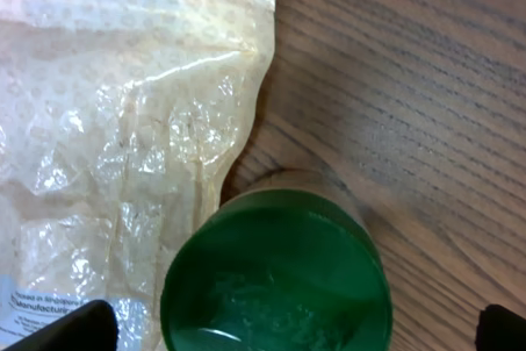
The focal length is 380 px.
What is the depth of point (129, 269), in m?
0.166
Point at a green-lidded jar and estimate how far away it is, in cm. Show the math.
Position in the image: (276, 300)
Opposite edges: (165, 283), (386, 283)
Apparent size = 386 - 165 = 221 px
True size ≈ 6.0 cm
Depth = focal length × true size / apparent size = 380 × 6.0 / 221 = 10.3 cm
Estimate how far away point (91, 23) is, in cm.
15.9
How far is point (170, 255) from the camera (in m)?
0.170
